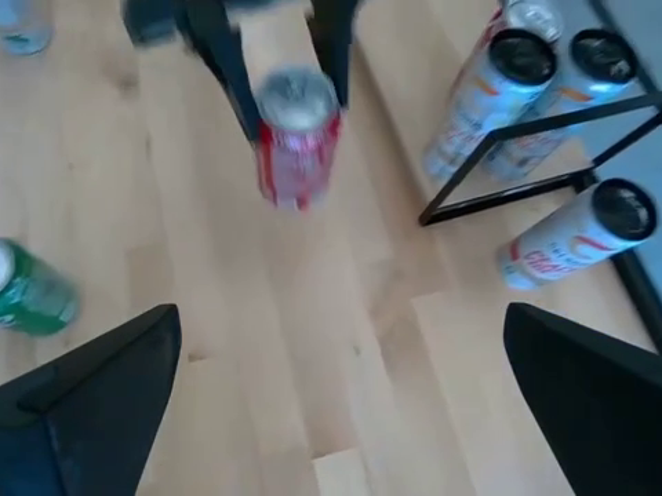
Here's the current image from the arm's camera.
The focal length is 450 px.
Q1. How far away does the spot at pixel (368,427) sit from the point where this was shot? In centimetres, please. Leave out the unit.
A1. 43.5

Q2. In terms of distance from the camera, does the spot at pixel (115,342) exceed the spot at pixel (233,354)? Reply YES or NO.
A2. NO.

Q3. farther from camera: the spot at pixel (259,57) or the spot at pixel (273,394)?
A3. spot at pixel (259,57)

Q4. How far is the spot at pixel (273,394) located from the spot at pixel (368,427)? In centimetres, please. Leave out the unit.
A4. 9.7

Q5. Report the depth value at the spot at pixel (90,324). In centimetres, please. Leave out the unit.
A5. 43.0

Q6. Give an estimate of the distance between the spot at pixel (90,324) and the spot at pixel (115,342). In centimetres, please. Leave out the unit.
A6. 40.9

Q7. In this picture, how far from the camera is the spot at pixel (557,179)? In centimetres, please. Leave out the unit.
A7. 51.7

